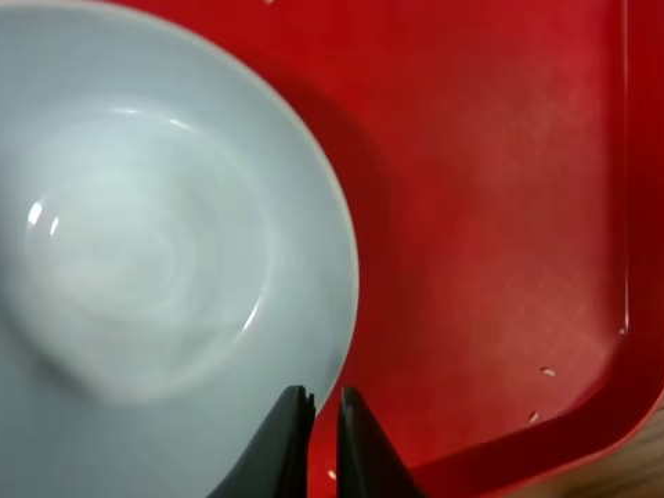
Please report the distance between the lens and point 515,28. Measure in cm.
15.2 centimeters.

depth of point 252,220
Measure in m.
0.136 meters.

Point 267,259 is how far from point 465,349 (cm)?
8.7 centimeters.

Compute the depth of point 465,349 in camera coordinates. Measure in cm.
17.3 centimeters.

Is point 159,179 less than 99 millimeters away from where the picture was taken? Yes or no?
No.

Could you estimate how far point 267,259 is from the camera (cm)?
13.8 centimeters.

